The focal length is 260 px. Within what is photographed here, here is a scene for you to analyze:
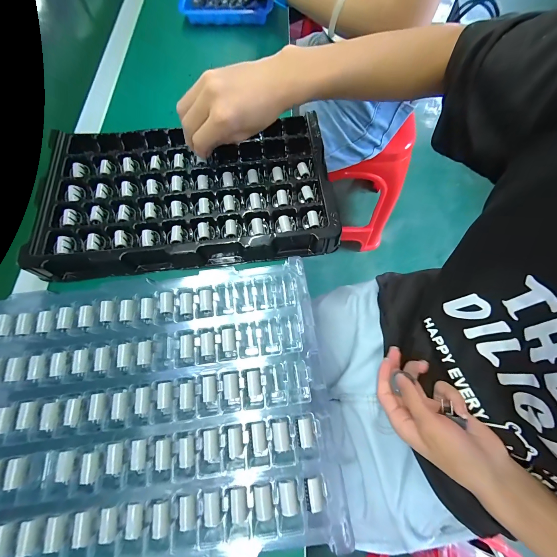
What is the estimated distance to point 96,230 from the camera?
0.30m

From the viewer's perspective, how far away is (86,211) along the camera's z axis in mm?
316

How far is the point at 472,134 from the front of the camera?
270 millimetres

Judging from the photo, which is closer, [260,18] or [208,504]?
[208,504]

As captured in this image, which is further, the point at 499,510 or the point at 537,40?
the point at 499,510

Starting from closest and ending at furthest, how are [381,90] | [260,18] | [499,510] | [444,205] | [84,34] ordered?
[499,510]
[381,90]
[260,18]
[444,205]
[84,34]

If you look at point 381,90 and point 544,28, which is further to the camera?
point 381,90

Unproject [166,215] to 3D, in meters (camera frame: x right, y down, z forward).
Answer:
(-0.140, -0.078, 0.320)

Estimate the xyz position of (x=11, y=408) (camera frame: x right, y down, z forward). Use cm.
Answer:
(-23.4, 11.4, 22.5)

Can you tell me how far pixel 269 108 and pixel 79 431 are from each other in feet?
1.17

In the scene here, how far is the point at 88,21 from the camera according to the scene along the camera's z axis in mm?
1331

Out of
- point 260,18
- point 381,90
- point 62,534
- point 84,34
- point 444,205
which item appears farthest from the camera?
point 84,34

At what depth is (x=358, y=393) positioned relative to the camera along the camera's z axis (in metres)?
0.36

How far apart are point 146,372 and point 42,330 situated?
115 mm

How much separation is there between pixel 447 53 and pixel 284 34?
0.39 meters

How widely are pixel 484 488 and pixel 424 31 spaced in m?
0.46

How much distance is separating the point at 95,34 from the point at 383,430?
212.9 cm

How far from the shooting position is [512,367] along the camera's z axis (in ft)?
0.83

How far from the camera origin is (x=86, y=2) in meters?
1.32

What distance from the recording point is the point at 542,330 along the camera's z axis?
0.21m

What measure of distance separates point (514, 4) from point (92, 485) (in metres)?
3.03

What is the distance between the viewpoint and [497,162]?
25.8 cm

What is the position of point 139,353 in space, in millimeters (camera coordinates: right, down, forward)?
(-132, 71, 242)
